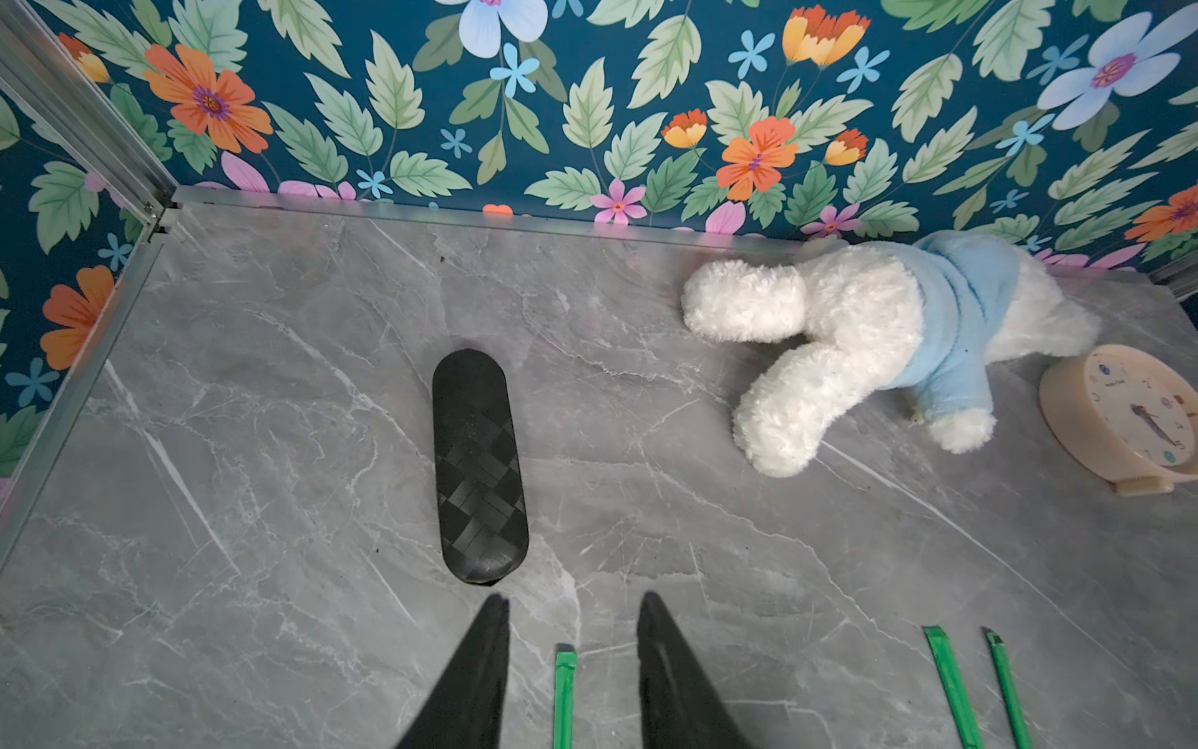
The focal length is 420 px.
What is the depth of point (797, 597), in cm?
32.1
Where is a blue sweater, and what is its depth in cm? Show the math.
Location: (963, 266)
Edge pixels: (951, 231), (953, 412)
Size in pixels = sqrt((953 - 951)^2 + (412 - 231)^2) = 181 px
Physical size: about 13.5 cm
Distance = focal length * physical size / size in pixels = 420 * 13.5 / 181 = 31.3 cm
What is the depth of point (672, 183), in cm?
41.8
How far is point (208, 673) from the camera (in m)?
0.263
